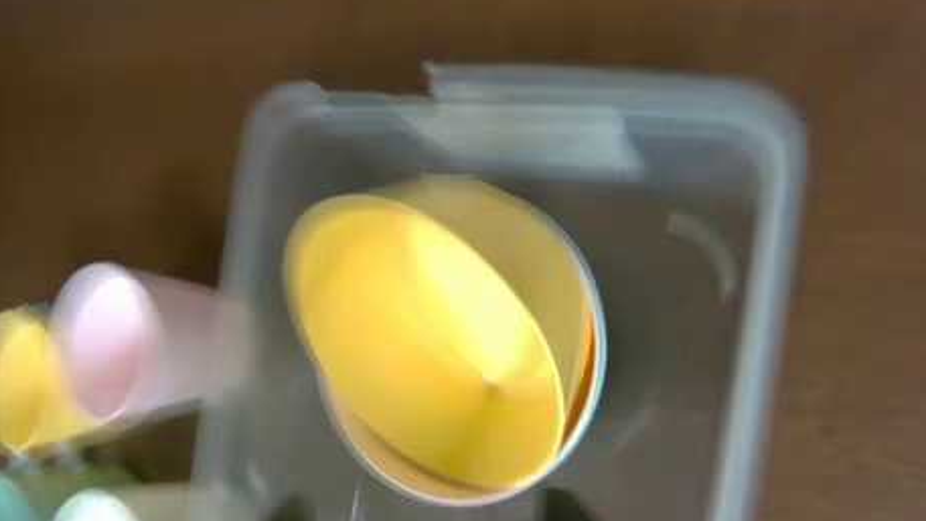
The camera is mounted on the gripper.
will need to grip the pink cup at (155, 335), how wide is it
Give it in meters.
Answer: 0.068 m
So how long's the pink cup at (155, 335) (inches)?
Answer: 3.9 in
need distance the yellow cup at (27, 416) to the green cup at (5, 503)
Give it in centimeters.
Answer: 5.9 cm
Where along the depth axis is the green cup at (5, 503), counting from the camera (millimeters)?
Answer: 391 mm
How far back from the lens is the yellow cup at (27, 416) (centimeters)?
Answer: 38.0 cm
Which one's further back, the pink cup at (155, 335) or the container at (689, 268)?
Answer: the pink cup
